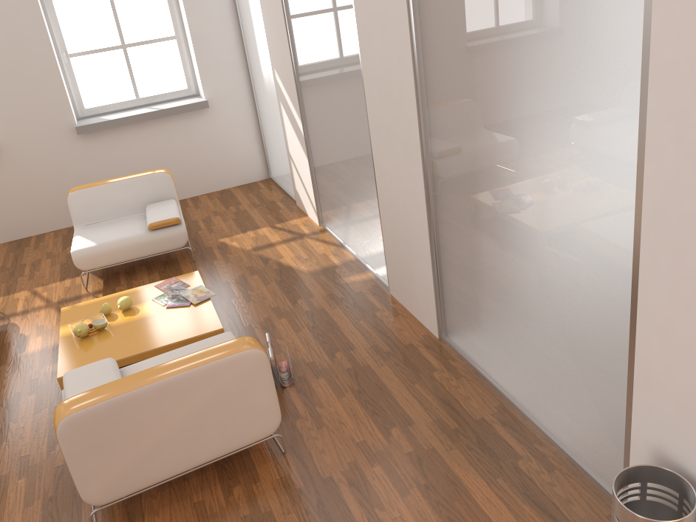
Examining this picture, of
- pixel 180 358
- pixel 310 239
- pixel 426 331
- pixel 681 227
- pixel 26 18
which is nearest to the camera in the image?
pixel 681 227

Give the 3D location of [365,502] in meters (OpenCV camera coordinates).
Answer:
(0.07, 1.04, 2.84)

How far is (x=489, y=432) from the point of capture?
10.3 feet

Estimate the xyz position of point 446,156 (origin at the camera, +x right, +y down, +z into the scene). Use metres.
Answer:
(0.49, -0.51, 3.23)

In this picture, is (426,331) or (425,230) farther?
(426,331)

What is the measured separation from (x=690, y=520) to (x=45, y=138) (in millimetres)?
6341

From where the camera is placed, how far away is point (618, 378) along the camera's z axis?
7.97ft

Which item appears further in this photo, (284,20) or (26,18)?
(26,18)

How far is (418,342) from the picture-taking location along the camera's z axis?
3.93m

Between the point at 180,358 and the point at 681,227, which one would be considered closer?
the point at 681,227

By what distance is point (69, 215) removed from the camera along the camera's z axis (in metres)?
6.80

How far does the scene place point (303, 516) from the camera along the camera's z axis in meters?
2.82

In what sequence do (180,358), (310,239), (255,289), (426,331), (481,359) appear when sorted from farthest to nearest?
(310,239) > (255,289) > (426,331) > (481,359) > (180,358)

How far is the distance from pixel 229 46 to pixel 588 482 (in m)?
5.59

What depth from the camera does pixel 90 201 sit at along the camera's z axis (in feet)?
18.5

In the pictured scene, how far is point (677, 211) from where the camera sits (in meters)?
1.91

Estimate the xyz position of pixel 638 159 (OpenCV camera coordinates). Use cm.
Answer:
(89, -31, 201)

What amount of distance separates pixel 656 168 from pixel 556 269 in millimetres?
736

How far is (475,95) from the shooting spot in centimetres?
282

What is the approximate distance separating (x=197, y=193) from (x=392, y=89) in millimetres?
4117

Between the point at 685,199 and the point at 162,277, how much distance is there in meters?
4.26

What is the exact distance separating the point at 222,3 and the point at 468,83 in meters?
4.56

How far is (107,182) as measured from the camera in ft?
18.7
